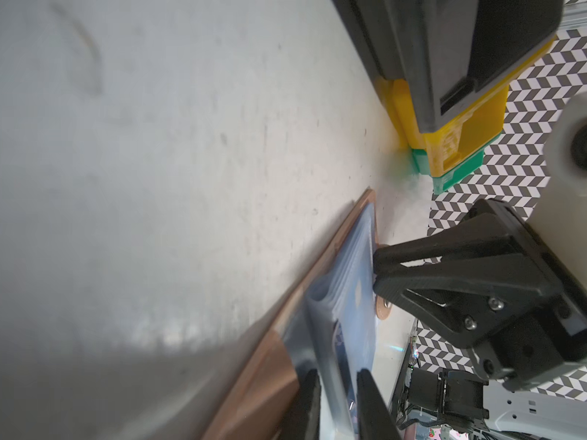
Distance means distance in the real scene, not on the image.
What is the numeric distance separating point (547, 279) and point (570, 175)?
0.05 metres

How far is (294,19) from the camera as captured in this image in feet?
0.22

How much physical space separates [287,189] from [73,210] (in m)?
0.05

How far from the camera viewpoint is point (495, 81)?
0.12 meters

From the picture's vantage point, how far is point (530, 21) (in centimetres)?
10.9

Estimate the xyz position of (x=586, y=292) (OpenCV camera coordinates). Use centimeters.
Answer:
(14.6, 3.3, 10.3)

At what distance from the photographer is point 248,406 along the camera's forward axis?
64mm

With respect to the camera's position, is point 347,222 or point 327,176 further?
point 347,222

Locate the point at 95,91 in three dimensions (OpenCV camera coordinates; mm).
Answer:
(-25, -16, 36)

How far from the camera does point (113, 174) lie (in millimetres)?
38

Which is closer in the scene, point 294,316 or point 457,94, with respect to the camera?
point 294,316

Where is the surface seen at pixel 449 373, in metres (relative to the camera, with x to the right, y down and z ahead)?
(0.283, 0.260, 0.402)

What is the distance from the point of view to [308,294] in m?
0.09

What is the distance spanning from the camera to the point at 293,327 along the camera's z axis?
0.08 meters

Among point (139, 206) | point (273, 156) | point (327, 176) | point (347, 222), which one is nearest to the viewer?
point (139, 206)

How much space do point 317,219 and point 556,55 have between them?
0.84m

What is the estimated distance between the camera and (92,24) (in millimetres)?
36

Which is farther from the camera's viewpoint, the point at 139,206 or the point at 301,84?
the point at 301,84

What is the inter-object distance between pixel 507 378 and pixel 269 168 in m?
0.18

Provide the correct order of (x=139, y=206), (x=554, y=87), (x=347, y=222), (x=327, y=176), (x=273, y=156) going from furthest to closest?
1. (x=554, y=87)
2. (x=347, y=222)
3. (x=327, y=176)
4. (x=273, y=156)
5. (x=139, y=206)

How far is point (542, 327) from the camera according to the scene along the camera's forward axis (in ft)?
0.36

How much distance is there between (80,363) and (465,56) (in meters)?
0.14

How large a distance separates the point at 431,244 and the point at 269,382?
113 mm
